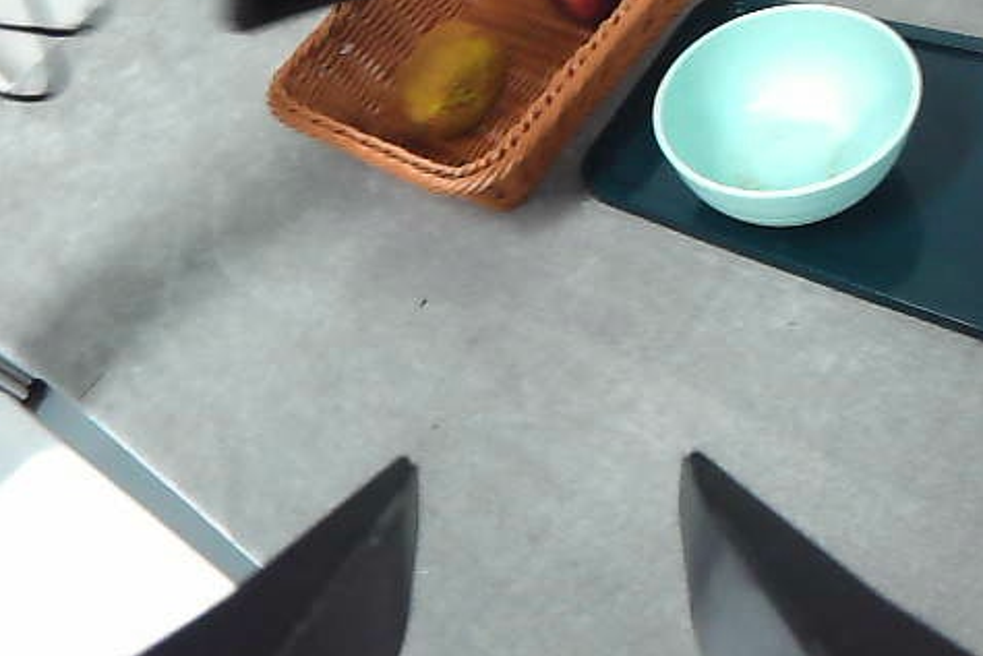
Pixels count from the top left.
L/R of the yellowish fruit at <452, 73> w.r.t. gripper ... left
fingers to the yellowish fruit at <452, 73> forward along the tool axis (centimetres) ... 42
